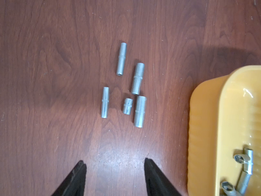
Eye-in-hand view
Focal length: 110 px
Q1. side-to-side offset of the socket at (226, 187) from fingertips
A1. 211 millimeters to the right

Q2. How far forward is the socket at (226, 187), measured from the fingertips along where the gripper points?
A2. approx. 53 millimeters

